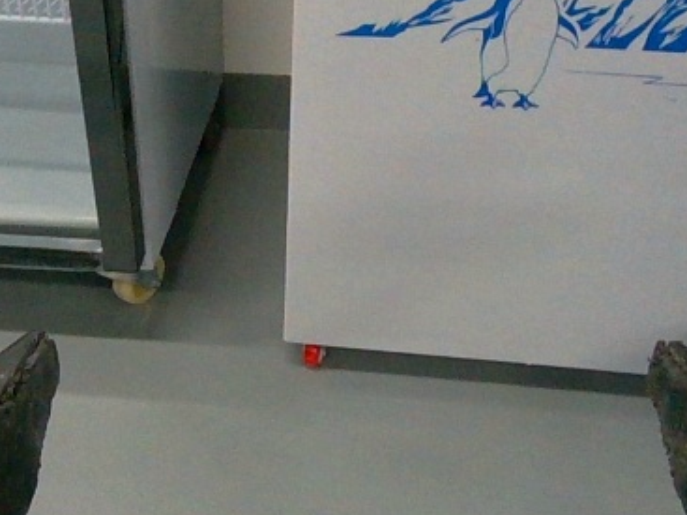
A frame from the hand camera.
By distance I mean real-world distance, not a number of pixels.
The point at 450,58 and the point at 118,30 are 28.1 centimetres apart.
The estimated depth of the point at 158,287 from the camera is 106.1 centimetres.
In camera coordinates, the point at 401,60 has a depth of 56.8 centimetres.
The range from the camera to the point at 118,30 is 61.6 centimetres.
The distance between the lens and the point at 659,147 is 58.8 centimetres.
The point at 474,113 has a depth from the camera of 58.7 centimetres.
